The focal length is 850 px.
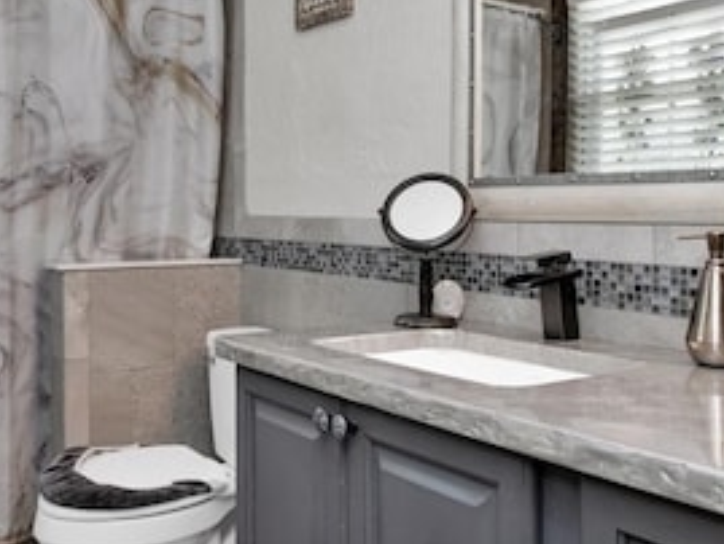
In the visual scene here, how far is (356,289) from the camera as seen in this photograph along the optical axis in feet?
7.08

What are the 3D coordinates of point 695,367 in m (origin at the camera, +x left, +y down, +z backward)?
(-0.48, 0.13, -1.31)

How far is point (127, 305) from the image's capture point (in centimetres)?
243

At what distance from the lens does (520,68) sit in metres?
1.73

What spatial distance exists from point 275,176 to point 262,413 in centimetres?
118

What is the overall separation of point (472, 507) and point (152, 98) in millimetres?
1909

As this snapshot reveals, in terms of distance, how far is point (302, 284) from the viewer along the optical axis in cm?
237

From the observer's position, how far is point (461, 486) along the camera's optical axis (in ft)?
3.54

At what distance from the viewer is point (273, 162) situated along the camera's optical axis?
2515 mm

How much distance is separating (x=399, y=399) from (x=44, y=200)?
1658mm

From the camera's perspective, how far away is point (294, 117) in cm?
240

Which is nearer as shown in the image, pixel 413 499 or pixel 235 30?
pixel 413 499

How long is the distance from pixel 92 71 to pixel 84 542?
4.40 ft

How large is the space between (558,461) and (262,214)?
5.77 ft

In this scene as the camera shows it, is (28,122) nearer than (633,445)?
No

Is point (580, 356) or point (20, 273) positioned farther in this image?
point (20, 273)

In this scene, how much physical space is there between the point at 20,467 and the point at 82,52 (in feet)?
4.04

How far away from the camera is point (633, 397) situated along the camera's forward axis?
1.10 m

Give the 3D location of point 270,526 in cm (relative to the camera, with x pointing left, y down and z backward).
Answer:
(16, 41, -143)

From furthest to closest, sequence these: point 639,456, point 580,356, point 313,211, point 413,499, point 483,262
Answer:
point 313,211, point 483,262, point 580,356, point 413,499, point 639,456

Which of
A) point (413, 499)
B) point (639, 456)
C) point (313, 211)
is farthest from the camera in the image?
point (313, 211)

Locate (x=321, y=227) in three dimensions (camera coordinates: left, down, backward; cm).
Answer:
(12, -12, -229)

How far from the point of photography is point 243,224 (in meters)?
2.65
